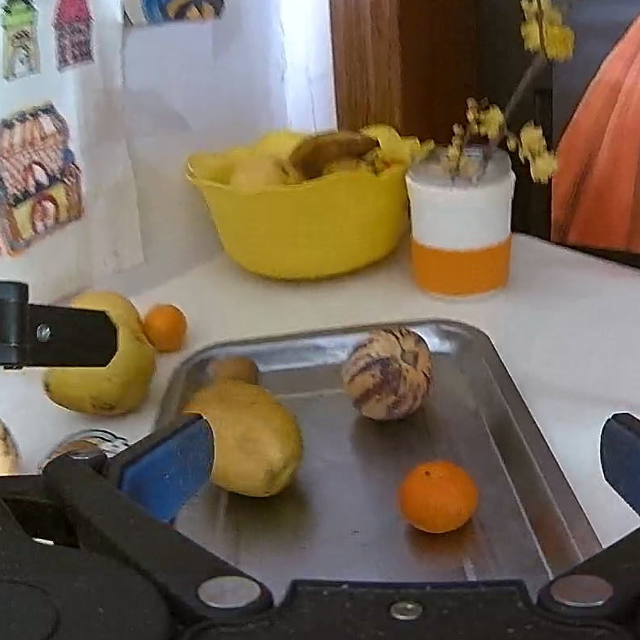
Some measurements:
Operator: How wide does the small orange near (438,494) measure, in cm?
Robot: 3.4 cm
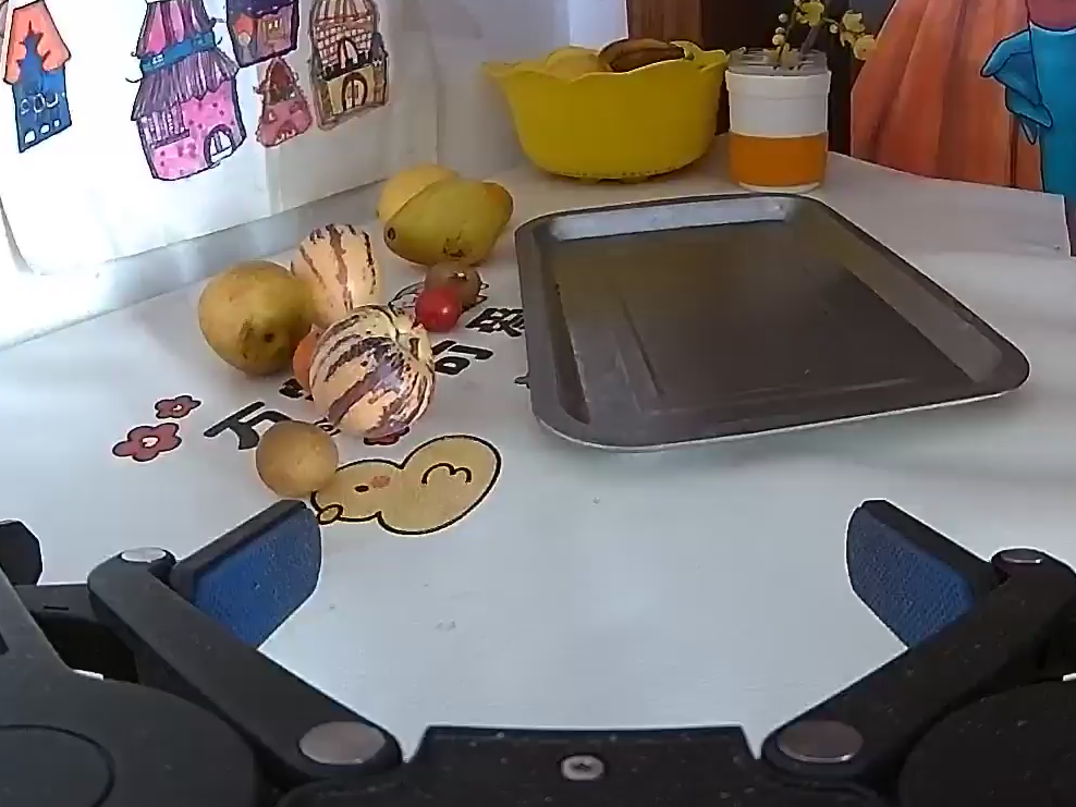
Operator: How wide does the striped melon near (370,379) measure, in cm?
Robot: 4.6 cm
